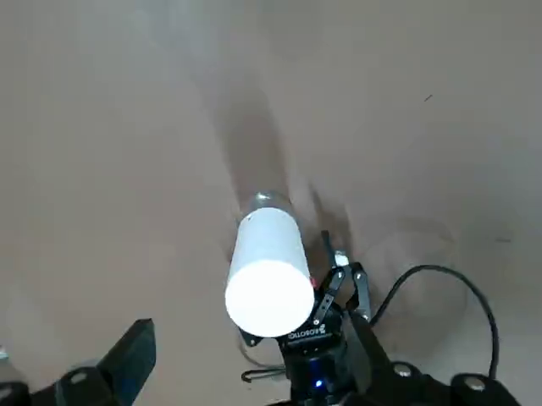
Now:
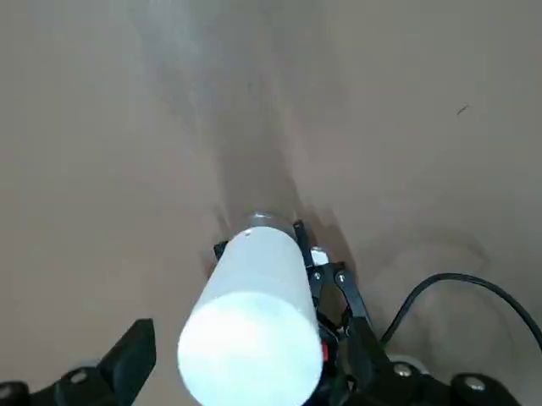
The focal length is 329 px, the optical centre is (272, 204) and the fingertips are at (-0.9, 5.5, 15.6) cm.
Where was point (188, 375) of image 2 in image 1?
[235, 318]
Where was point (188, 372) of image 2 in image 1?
[234, 317]
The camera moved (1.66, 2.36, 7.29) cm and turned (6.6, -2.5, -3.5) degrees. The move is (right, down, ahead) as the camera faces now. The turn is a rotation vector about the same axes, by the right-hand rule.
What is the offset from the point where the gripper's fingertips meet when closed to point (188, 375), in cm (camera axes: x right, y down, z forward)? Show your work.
Match in image 1: (235, 318)
Lens distortion: small
With the camera's turn undone = (235, 318) rotated by (-6.6, 2.5, 3.5) degrees = (240, 360)
Disparity in x = 240 − 188 = 52 px
Pixels from centre = 240 − 272 = -32 px
Depth = (focal length × move right − pixels from centre × move ahead) ÷ disparity = (329 × 1.66 − (-32) × 7.29) ÷ 52 = (546.14 − (-233.28)) ÷ 52 = 779.42 ÷ 52 = 15.0 cm
Right of the camera = (x − centre x) × depth ÷ focal length = (188 − 272) × 15.0 ÷ 329 = -3.8 cm
Down from the camera = (y − centre y) × depth ÷ focal length = (375 − 204) × 15.0 ÷ 329 = 7.8 cm
Offset = (right, down, depth) − fingertips = (-3.8, 7.8, 15.0) − (-0.9, 5.5, 15.6) = (-2.9, 2.3, -0.6) cm
Between the fingers? no
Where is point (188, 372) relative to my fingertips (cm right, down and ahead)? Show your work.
Match in image 1: (234, 317)
Lens distortion: small
With the camera's turn undone = (234, 317) rotated by (-6.6, 2.5, 3.5) degrees = (239, 358)
Disparity in x = 239 − 188 = 51 px
Pixels from centre = 239 − 272 = -33 px
Depth = (focal length × move right − pixels from centre × move ahead) ÷ disparity = (329 × 1.66 − (-33) × 7.29) ÷ 51 = (546.14 − (-240.57)) ÷ 51 = 786.71 ÷ 51 = 15.4 cm
Right of the camera ≈ -4.0 cm
Down from the camera ≈ 8.0 cm
Offset = (right, down, depth) − fingertips = (-4.0, 8.0, 15.4) − (-0.9, 5.5, 15.6) = (-3.1, 2.5, -0.2) cm
Between the fingers? no
